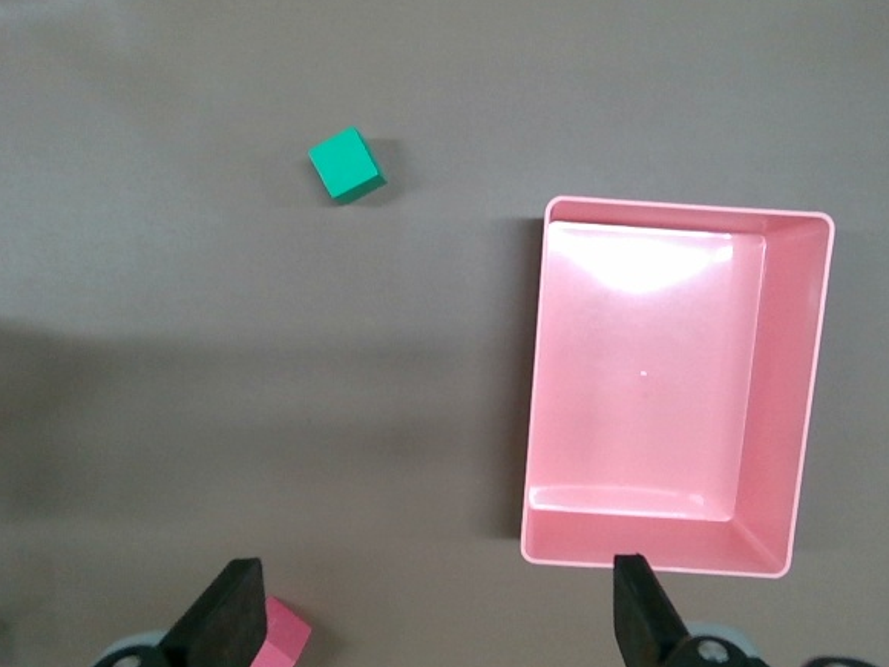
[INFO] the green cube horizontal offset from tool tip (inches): 4.0 left
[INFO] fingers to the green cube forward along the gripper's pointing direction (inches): 15.7
